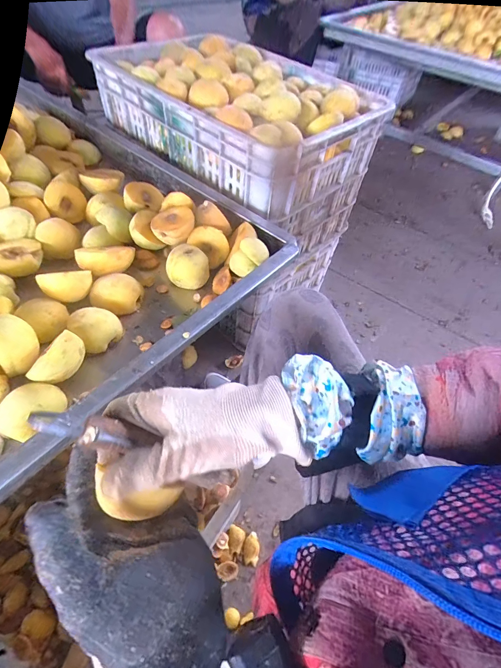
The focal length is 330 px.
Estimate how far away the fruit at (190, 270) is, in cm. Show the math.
Opposite edges: (186, 243), (186, 290)
Physical size ≈ 6.9 cm
Size in the image = 290 − 243 = 47 px
Depth = focal length × physical size / size in the image = 330 × 6.9 / 47 = 48.4 cm
